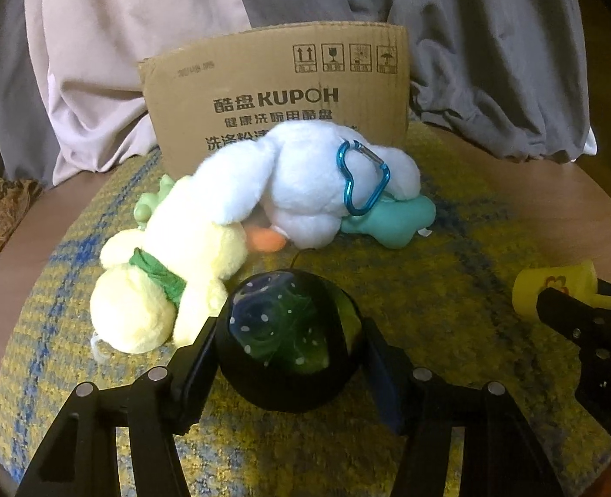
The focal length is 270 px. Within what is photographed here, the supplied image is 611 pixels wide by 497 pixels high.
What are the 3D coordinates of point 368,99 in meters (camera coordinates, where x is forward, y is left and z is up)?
(0.192, -0.053, 0.122)

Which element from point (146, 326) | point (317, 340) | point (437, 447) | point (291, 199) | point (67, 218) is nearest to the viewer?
point (437, 447)

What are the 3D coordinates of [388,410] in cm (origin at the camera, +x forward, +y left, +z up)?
(6.8, -2.6, -4.9)

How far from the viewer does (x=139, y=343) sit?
0.12 m

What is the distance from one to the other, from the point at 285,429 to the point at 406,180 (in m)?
0.17

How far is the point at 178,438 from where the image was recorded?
0.10 m

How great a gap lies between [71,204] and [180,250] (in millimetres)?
380

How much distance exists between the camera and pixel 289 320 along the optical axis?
8.7 centimetres

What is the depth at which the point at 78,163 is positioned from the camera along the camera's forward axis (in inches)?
14.76

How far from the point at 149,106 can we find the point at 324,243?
0.20 metres

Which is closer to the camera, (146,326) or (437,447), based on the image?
(437,447)

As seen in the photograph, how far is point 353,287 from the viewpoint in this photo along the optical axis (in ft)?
0.55

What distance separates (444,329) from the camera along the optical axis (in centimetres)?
14.0

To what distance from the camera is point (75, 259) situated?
0.21 meters

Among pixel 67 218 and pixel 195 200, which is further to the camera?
pixel 67 218

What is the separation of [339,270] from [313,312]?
93 millimetres

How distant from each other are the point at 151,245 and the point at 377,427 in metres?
0.16

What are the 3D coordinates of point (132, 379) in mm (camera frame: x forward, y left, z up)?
(125, 105, -81)

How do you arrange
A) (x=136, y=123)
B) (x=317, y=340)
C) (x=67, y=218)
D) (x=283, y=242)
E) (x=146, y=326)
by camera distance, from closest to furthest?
(x=317, y=340) → (x=146, y=326) → (x=283, y=242) → (x=67, y=218) → (x=136, y=123)

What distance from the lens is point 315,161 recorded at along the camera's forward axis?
13.7 centimetres

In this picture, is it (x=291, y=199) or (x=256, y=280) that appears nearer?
(x=256, y=280)

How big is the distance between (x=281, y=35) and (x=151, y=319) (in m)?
0.21

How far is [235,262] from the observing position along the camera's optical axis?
155 millimetres
